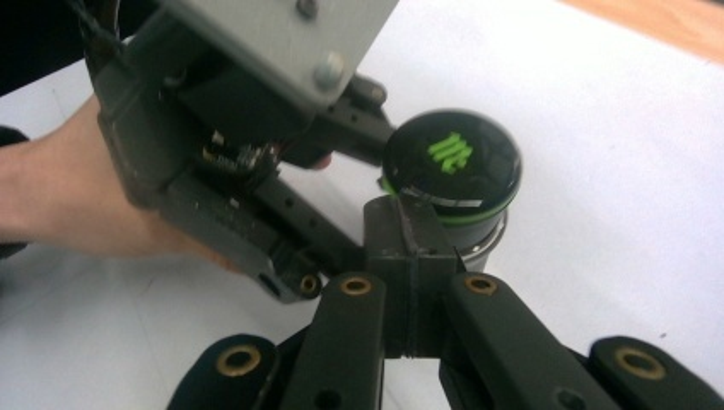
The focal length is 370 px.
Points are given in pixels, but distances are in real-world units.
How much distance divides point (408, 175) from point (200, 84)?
0.06 meters

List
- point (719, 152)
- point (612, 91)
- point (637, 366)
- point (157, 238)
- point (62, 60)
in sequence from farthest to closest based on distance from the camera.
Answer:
1. point (62, 60)
2. point (612, 91)
3. point (719, 152)
4. point (157, 238)
5. point (637, 366)

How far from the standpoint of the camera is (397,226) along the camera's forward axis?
10.1cm

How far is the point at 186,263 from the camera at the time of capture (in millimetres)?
226

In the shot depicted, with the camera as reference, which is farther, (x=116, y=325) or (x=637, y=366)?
(x=116, y=325)

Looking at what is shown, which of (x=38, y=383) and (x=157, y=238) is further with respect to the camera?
(x=38, y=383)

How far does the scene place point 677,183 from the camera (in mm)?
205

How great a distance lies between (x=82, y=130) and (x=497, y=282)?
0.14 metres

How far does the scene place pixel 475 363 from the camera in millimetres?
68

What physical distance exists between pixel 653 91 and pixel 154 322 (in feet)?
1.12

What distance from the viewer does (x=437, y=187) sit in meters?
0.10

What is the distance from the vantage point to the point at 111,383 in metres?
0.20

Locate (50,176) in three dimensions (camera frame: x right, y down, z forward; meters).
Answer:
(-0.110, -0.010, 0.130)

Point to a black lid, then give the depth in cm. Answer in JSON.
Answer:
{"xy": [453, 158], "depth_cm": 10.5}

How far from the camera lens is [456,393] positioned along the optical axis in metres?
0.08

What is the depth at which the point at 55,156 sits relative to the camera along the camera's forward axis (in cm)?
13.1

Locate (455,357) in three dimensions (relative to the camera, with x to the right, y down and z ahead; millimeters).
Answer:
(22, 35, 85)
